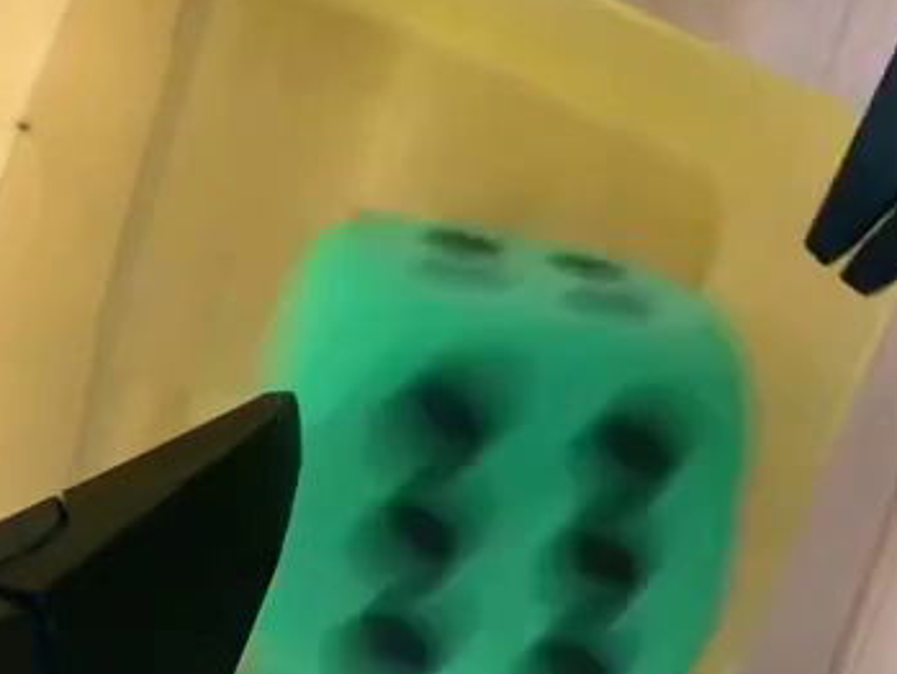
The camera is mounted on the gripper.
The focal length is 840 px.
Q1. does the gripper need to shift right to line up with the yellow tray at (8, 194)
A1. no

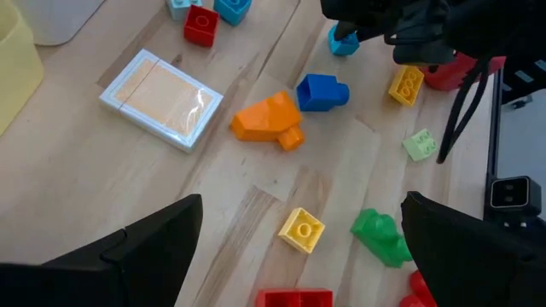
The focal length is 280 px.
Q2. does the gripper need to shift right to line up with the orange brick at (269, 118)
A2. no

